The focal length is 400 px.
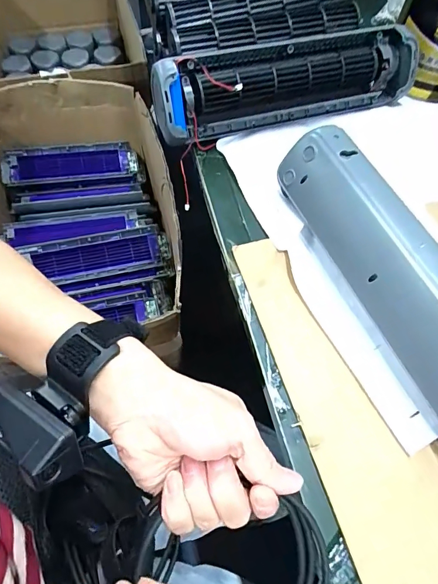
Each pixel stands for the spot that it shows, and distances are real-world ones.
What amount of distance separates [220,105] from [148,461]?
37.4 centimetres

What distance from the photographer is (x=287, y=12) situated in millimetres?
445

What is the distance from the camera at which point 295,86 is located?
457mm

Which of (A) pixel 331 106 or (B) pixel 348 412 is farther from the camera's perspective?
(A) pixel 331 106

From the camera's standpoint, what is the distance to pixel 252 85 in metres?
0.439

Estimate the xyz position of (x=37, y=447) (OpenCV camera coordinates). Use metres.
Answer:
(-0.100, 0.085, 0.218)

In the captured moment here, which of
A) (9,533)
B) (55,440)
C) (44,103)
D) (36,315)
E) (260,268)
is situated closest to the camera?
(55,440)

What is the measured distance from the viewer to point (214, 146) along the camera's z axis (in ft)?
1.479

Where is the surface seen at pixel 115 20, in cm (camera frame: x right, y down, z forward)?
(-29.6, -77.9, 113.6)

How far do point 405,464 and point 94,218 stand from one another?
683 millimetres

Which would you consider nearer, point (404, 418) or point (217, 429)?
point (217, 429)

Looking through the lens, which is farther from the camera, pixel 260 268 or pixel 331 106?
pixel 331 106

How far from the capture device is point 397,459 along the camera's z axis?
1.004ft

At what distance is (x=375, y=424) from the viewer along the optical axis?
31.8cm

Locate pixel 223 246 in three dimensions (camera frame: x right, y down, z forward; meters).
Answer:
(0.005, -0.045, 0.393)

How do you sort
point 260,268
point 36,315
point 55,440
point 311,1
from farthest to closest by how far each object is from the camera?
1. point 311,1
2. point 260,268
3. point 36,315
4. point 55,440

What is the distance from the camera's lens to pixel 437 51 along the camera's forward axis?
475 millimetres

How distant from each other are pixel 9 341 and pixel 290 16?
43.8 centimetres

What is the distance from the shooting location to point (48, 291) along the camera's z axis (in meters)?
0.272

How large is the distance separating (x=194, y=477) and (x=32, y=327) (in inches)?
5.41

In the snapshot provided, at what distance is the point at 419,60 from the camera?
0.481 meters

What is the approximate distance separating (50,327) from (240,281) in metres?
0.177

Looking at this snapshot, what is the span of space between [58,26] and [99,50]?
143 mm
